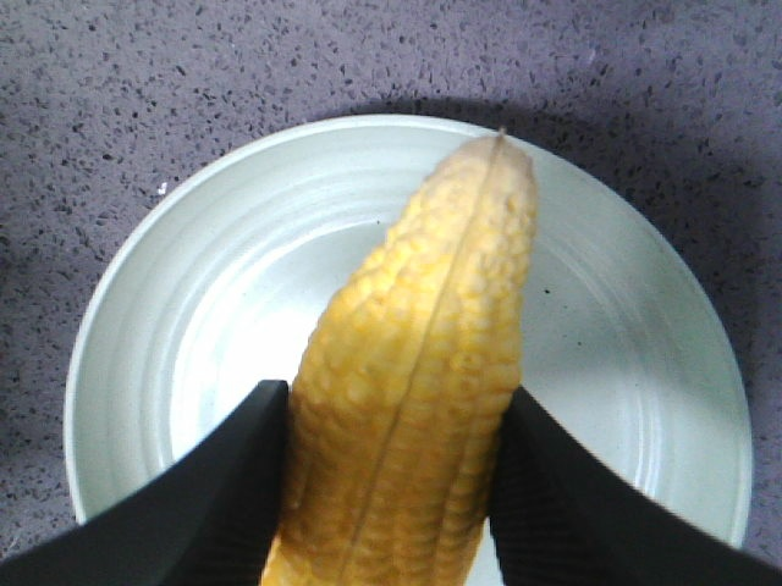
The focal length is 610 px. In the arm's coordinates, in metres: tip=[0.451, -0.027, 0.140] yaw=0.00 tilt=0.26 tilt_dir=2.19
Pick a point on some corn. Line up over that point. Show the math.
Corn: at (408, 377)
Going straight down, the gripper lands at: (390, 425)
Gap right in the image ~ 0.005 m
Gap up in the image ~ 0.017 m
Image right, in the arm's axes = (cos(yaw), sin(yaw)) = (cos(0.00), sin(0.00)) = (1.000, 0.000)
Image up, in the arm's axes = (-sin(yaw), cos(yaw)) = (0.000, 1.000)
Move = gap right * image right + gap up * image up = 0.005 * (1.000, 0.000) + 0.017 * (0.000, 1.000) = (0.005, 0.017) m
Target = tip + move = (0.451, -0.027) + (0.005, 0.017) = (0.456, -0.010) m
Distance to move = sqrt(0.005**2 + 0.017**2) = 0.018 m
Lined up before the move (within 0.02 m)? 0.018 < 0.02, so yes
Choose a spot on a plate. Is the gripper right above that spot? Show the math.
Plate: at (208, 304)
Going straight down, the gripper lands at: (390, 425)
Gap right in the image ~ -0.067 m
Gap up in the image ~ 0.007 m
Image right, in the arm's axes = (cos(yaw), sin(yaw)) = (cos(0.00), sin(0.00)) = (1.000, 0.000)
Image up, in the arm's axes = (-sin(yaw), cos(yaw)) = (0.000, 1.000)
Move = gap right * image right + gap up * image up = -0.067 * (1.000, 0.000) + 0.007 * (0.000, 1.000) = (-0.067, 0.007) m
Target = tip + move = (0.451, -0.027) + (-0.067, 0.007) = (0.384, -0.020) m
Distance to move = sqrt((-0.067)**2 + 0.007**2) = 0.067 m
Lined up (within 0.02 m)? 0.067 >= 0.02, so no
